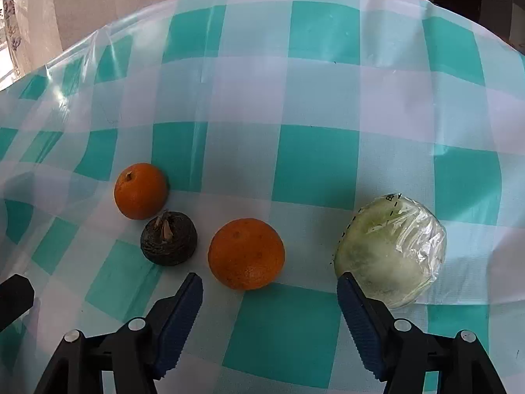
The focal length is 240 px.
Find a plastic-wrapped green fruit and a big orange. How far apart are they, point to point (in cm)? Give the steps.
Plastic-wrapped green fruit: pixel (393, 246), depth: about 10.7 cm
Big orange: pixel (245, 254), depth: about 12.0 cm
Offset across the image: about 7.3 cm
Depth offset = 12.0 - 10.7 = 1.3 cm
Straight-line distance = sqrt(offset across the image^2 + depth offset^2) = sqrt(7.3^2 + 1.3^2) = 7.4 cm
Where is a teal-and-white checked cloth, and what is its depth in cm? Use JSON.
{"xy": [282, 104], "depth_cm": 16.3}
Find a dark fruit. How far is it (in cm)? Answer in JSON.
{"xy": [169, 237], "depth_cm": 13.8}
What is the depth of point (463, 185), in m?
0.126
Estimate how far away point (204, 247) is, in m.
0.158
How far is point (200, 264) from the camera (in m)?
0.150
